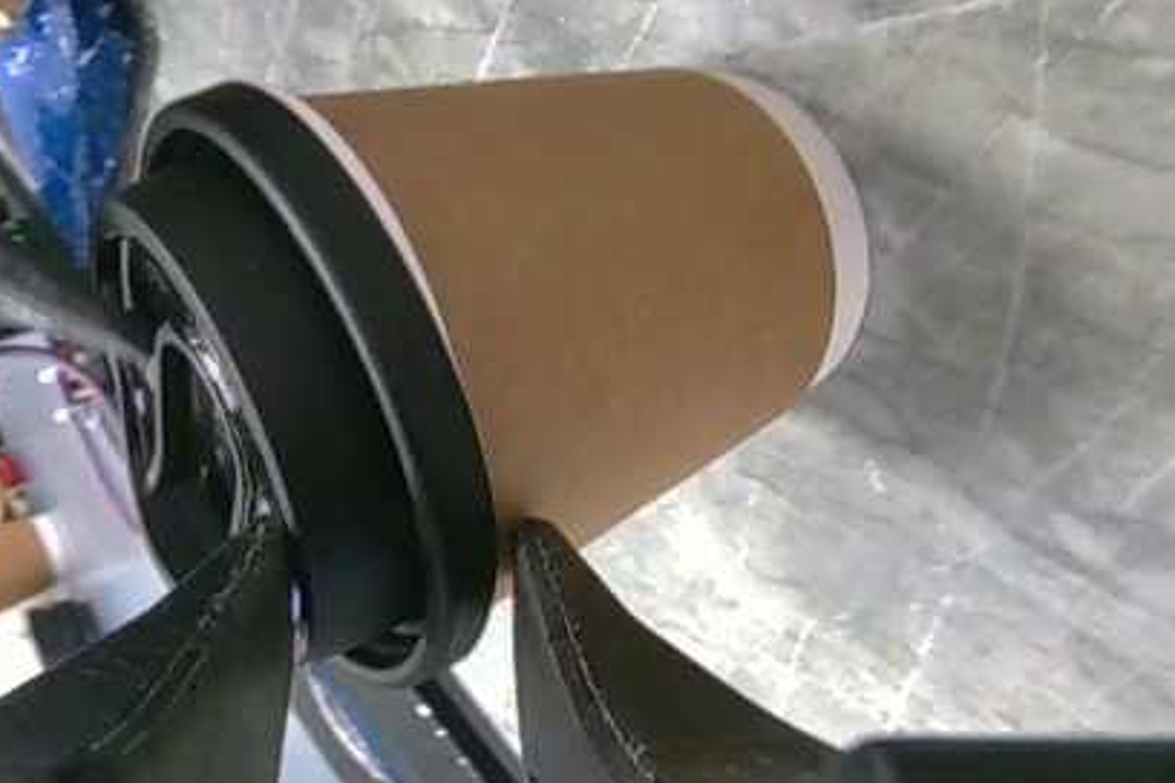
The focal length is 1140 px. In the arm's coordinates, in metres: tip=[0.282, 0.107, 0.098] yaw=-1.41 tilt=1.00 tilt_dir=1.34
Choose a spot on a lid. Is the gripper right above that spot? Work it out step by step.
Lid: pixel (341, 438)
Going straight down, the gripper lands at: (782, 382)
Offset right in the image: about 0.004 m
Offset up in the image: about 0.022 m (measured in the arm's xy plane; from this camera angle, the point appears below the landing spot)
Image right, in the arm's axes = (cos(yaw), sin(yaw)) = (cos(-1.41), sin(-1.41)) = (0.160, -0.987)
Image up, in the arm's axes = (-sin(yaw), cos(yaw)) = (0.987, 0.160)
Move = offset right * image right + offset up * image up = 0.004 * (0.160, -0.987) + 0.022 * (0.987, 0.160) = (0.022, 0.000) m
Target = tip + move = (0.282, 0.107) + (0.022, 0.000) = (0.304, 0.107) m
Distance to move = sqrt(0.022^2 + 0.000^2) = 0.022 m
Lined up (within 0.02 m)? 0.022 >= 0.02, so no
